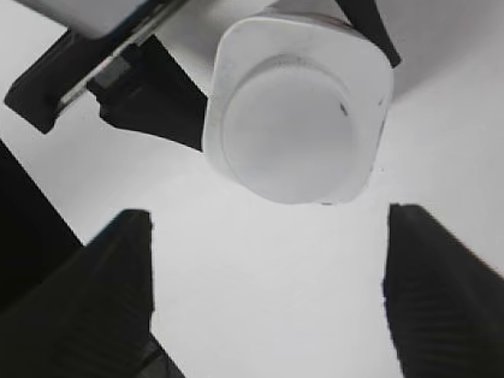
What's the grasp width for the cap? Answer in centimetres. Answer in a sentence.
A gripper closing on the cap needs an opening of about 5.9 centimeters.

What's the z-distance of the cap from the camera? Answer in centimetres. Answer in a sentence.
The camera sees the cap at a depth of 16.9 centimeters.

